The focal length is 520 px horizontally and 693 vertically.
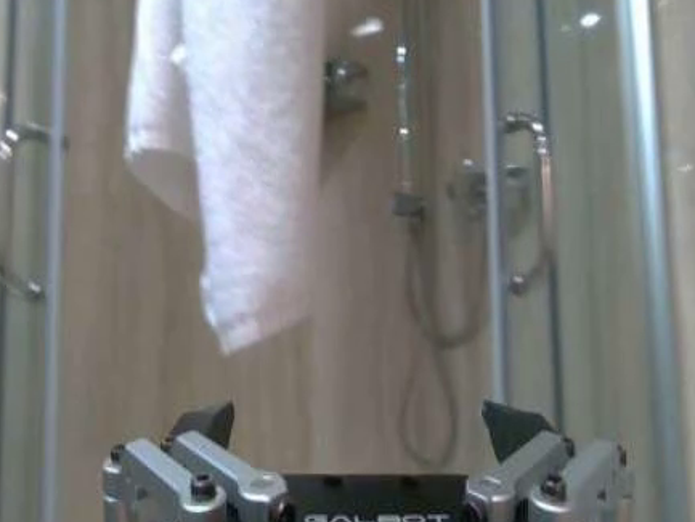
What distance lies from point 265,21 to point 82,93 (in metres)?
0.81

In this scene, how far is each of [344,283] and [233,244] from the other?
3.152 ft

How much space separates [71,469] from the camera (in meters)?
0.89

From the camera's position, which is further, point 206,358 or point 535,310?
point 206,358

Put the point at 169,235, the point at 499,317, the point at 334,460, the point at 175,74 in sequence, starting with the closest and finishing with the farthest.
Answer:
the point at 175,74
the point at 499,317
the point at 169,235
the point at 334,460

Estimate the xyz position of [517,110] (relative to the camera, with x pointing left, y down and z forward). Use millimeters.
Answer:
(-185, -124, 572)

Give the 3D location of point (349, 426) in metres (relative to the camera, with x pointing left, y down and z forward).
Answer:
(-0.002, 0.301, 1.281)

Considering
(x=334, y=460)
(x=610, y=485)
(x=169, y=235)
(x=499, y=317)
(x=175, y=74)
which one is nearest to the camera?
(x=610, y=485)

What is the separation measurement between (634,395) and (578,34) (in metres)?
0.43

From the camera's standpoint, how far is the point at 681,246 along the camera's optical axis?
77.8 centimetres

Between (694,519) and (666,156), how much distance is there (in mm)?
392

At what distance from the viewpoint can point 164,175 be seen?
1.547 ft

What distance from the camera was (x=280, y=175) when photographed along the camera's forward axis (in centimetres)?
37.7

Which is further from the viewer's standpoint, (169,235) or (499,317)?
(169,235)

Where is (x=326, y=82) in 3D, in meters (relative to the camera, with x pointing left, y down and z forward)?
(0.055, -0.345, 1.335)

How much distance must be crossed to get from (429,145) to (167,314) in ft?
2.07

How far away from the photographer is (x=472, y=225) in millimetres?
1065

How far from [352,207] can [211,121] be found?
94.6cm

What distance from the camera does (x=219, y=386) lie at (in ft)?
3.90

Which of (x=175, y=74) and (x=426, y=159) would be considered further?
(x=426, y=159)

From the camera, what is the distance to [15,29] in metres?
0.59

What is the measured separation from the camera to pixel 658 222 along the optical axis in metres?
0.79

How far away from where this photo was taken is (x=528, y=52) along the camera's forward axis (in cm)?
56.8
